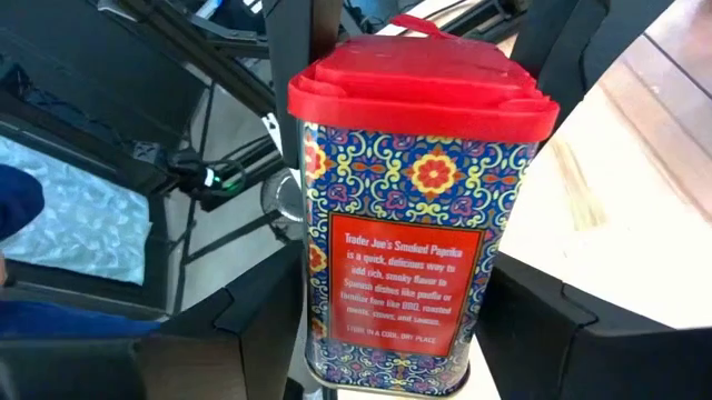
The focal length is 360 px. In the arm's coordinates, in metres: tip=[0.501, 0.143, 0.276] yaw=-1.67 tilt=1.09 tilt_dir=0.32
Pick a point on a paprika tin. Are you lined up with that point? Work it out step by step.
Paprika tin: pixel (401, 256)
Where the gripper would land if it went straight down: (578, 368)
Gap right in the image ≈ 0.019 m (as if seen from straight overhead; perspective puts the point's pixel left of the landing spot)
Gap up in the image ≈ -0.014 m (as if seen from straight overhead; perspective puts the point's pixel above the landing spot)
Image right, in the arm's axes = (cos(yaw), sin(yaw)) = (cos(-1.67), sin(-1.67)) = (-0.099, -0.995)
Image up, in the arm's axes = (-sin(yaw), cos(yaw)) = (0.995, -0.099)
Move = gap right × image right + gap up × image up = 0.019 × (-0.099, -0.995) + (-0.014) × (0.995, -0.099) = (-0.016, -0.018) m
Goal = tip + move = (0.501, 0.143) + (-0.016, -0.018) = (0.485, 0.125) m
Distance to move = √((-0.016)² + (-0.018)²) = 0.024 m
Lined up (within 0.02 m)? 0.024 ≥ 0.02, so no
